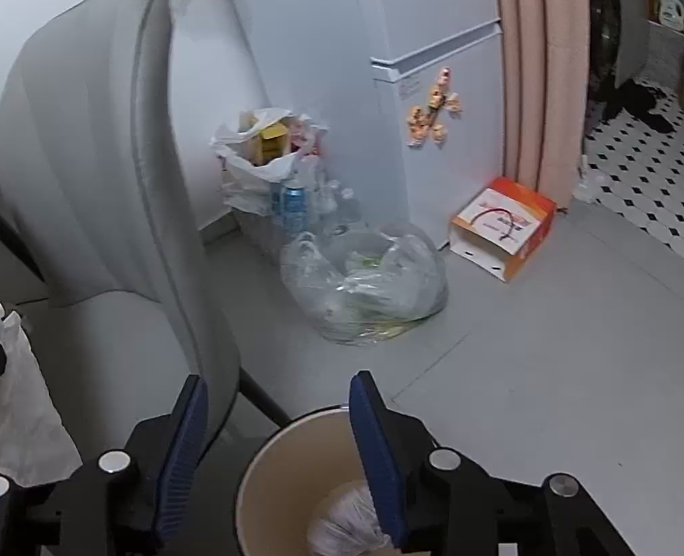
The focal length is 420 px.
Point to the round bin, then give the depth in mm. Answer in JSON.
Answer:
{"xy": [270, 482], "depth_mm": 471}

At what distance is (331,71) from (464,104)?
33.0 centimetres

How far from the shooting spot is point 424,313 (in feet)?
3.105

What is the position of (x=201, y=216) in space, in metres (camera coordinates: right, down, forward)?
(-0.453, -0.201, 1.290)

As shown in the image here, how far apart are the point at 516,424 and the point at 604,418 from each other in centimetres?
22.1

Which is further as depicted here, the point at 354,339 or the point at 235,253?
the point at 235,253

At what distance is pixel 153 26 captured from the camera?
0.982ft

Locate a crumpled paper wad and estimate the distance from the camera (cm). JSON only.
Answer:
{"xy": [344, 523], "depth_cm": 56.3}

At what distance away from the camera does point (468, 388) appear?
893 mm

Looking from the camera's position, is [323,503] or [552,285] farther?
[552,285]

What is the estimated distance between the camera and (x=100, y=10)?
349 mm

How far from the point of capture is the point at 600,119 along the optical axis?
1.533 meters

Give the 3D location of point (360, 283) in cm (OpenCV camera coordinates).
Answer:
(4.0, 1.1, 90.6)

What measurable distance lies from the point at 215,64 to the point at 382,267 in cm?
73.7

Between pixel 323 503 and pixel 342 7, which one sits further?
pixel 342 7

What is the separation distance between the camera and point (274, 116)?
1089 mm

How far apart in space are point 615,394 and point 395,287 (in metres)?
0.599

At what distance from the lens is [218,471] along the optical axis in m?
0.832

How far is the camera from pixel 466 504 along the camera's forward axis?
6.6cm
